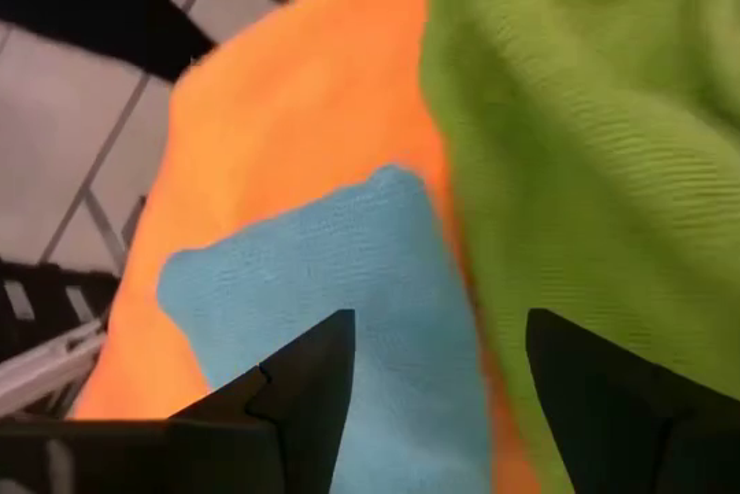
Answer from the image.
If a person carried the blue towel seen at (350,253) to the orange towel seen at (298,111), would they be moving it farther from the camera or closer to the camera?
(1) farther
(2) closer
Answer:
(1)
As seen in the frame, on which horizontal side of the fingertips is the orange towel seen at (298,111)?
(1) left
(2) right
Answer:
(1)
To reach the orange towel seen at (298,111), does the gripper need to move down or up in the image?
(1) up
(2) down
Answer:
(1)
If you start at the orange towel seen at (298,111) and move toward the blue towel seen at (350,253) in the picture, do you go down or up?
(1) up
(2) down
Answer:
(2)
Is the claw currently positioned right of the blue towel seen at (350,253)?
(1) No
(2) Yes
Answer:
(2)
